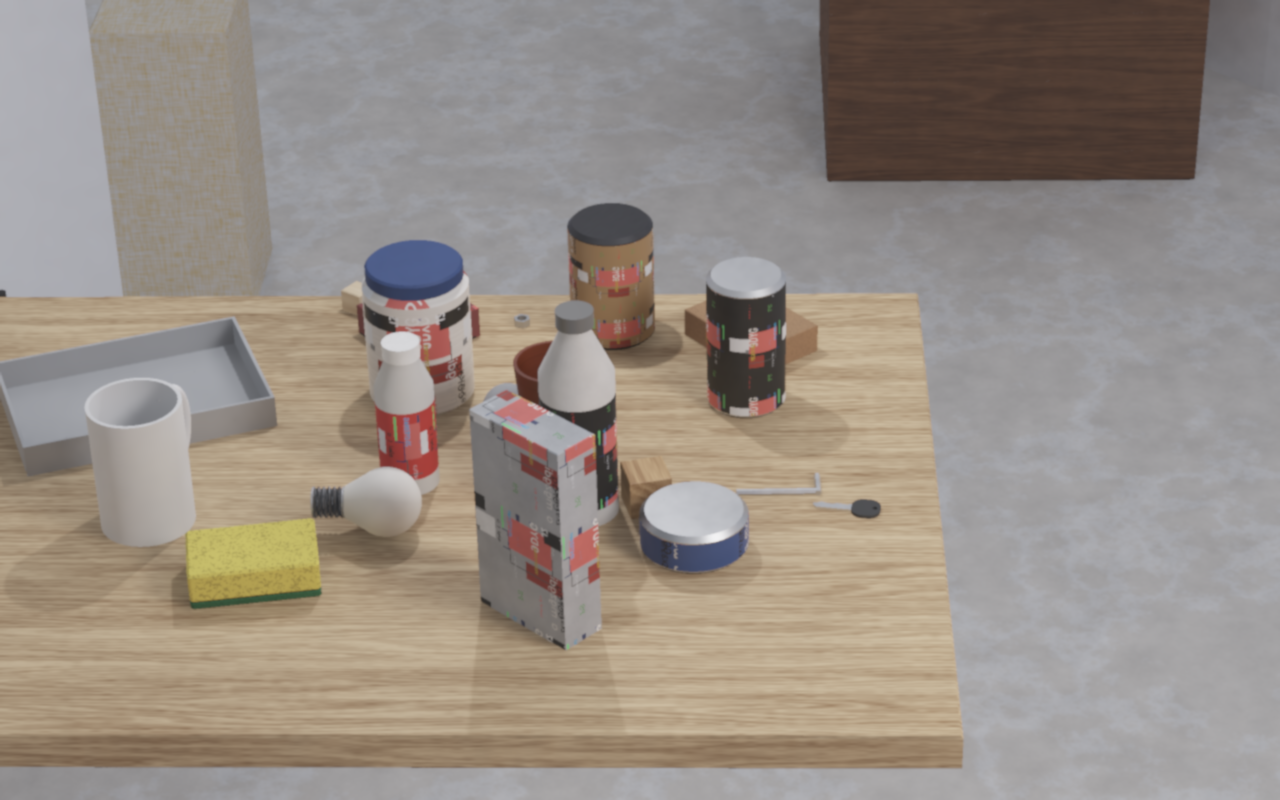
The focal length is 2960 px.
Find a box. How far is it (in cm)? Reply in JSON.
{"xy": [536, 518], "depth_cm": 215.9}
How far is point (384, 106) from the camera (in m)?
5.14
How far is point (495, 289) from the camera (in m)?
4.58
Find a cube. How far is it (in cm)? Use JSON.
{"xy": [642, 481], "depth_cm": 233.2}
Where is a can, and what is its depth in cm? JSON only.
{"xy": [614, 271], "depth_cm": 252.7}
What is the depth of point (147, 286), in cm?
451.2
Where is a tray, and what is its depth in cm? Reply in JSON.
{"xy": [169, 355], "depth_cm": 257.5}
